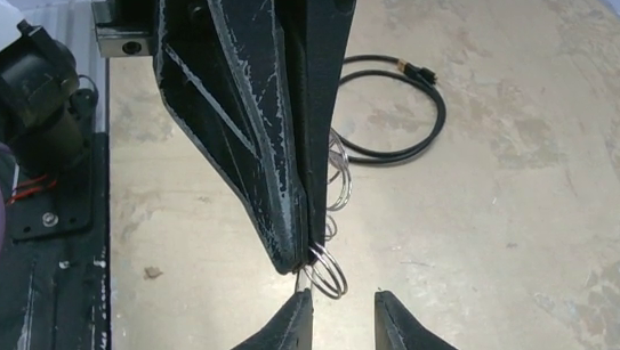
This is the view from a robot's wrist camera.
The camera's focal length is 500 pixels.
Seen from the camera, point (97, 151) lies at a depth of 21.8 in.
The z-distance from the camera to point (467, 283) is 17.3 in.
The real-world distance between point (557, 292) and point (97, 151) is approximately 19.2 in.
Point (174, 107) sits 6.8 in from the camera.
